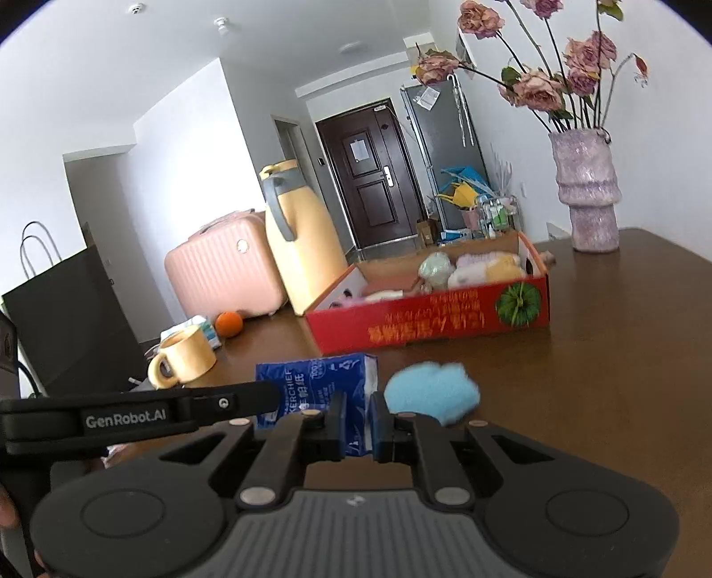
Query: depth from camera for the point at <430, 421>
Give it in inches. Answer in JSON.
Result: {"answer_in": 4.0}
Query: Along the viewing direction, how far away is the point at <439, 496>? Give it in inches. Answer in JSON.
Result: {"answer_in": 2.4}
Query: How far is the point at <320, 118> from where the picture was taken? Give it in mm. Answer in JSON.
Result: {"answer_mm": 4317}
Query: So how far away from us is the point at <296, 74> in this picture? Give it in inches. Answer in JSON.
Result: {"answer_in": 131.1}
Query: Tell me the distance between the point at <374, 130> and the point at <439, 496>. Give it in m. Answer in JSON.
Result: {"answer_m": 5.083}
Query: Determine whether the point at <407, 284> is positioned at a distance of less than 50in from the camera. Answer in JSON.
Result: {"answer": true}
